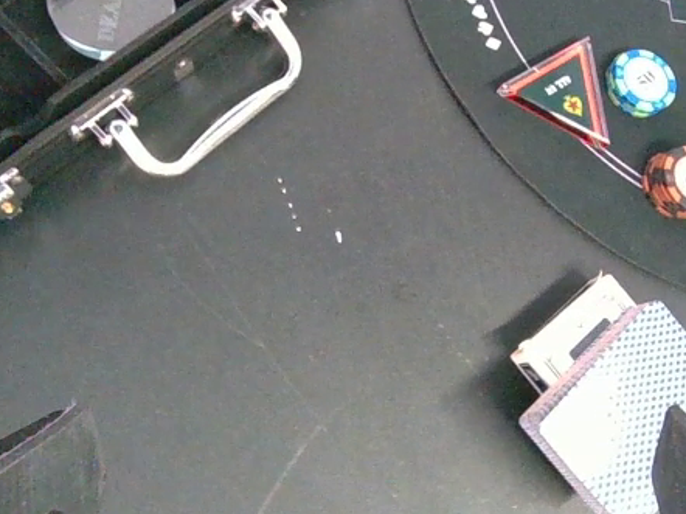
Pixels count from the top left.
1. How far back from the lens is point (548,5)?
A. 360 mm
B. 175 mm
A. 360 mm
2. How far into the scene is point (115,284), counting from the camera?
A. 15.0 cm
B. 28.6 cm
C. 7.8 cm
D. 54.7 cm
B. 28.6 cm
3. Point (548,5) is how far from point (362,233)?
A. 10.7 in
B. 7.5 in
B. 7.5 in
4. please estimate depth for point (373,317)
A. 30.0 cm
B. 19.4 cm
A. 30.0 cm
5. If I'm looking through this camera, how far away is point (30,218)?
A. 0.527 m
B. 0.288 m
B. 0.288 m
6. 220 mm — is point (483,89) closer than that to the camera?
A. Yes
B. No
B. No
